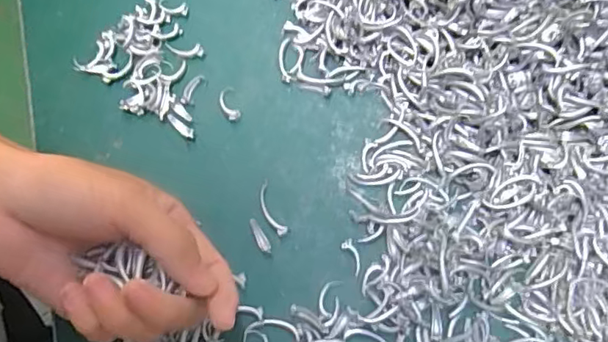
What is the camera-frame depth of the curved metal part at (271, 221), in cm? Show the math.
Edges: (261, 185), (284, 235)
Real size parallel to the image plane ≈ 3.1 cm
Size in the image = √((284 − 261)² + (235 − 185)²) = 55 px
Focal length ≈ 560 px
Depth = focal length × real size / size in the image = 560 × 3.1 / 55 = 31.6 cm
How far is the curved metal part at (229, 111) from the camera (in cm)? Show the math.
Edges: (223, 89), (235, 121)
Real size parallel to the image plane ≈ 2.1 cm
Size in the image = √((235 − 223)² + (121 − 89)²) = 34 px
Depth = focal length × real size / size in the image = 560 × 2.1 / 34 = 34.6 cm
